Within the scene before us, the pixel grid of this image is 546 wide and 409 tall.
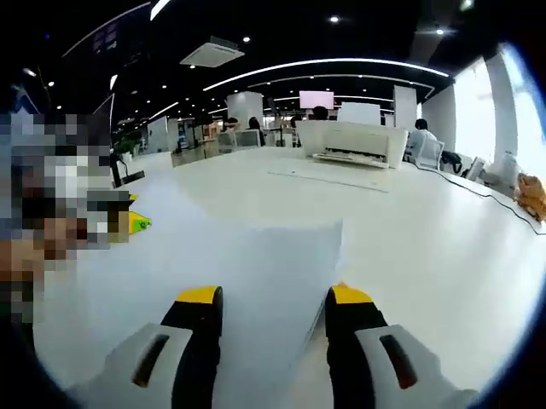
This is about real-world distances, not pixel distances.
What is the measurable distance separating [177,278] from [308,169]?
418mm

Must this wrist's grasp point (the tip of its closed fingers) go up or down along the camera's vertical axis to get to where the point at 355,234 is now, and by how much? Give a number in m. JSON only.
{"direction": "up", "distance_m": 0.025}

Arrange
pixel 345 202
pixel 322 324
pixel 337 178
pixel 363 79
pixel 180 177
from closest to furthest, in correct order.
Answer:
1. pixel 322 324
2. pixel 345 202
3. pixel 337 178
4. pixel 180 177
5. pixel 363 79

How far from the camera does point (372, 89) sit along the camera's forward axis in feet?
13.929

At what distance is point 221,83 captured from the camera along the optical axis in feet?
13.000

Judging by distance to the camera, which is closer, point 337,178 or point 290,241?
point 290,241

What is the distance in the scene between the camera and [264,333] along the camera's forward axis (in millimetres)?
88

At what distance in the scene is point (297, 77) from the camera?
13.999 ft

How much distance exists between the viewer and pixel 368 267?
0.439ft

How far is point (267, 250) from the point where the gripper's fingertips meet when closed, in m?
0.044

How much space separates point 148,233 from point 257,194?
18.7cm

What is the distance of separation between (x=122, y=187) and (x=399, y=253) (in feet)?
2.374

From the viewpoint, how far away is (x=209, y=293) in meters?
0.090

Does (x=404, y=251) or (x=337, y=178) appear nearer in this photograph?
(x=404, y=251)

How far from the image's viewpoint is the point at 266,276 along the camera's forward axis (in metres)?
0.135

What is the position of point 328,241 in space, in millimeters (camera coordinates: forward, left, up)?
(175, -56, -35)

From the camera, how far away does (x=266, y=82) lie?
15.115ft

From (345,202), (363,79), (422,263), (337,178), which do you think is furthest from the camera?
(363,79)

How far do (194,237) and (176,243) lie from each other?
2.3 cm

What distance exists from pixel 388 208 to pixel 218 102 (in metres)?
6.199

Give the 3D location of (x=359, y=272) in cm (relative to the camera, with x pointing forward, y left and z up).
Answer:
(13.1, -7.2, -5.4)

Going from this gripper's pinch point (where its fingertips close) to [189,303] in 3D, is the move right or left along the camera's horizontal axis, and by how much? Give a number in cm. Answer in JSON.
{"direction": "left", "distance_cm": 5.5}

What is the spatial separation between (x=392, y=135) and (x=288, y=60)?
4.110 m

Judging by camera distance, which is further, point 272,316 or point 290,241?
point 290,241

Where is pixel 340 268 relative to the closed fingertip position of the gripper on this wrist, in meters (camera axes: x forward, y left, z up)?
(0.010, -0.045, 0.003)

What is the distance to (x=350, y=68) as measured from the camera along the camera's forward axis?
3.334 metres

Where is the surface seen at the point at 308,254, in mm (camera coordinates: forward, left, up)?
(158, -32, -43)
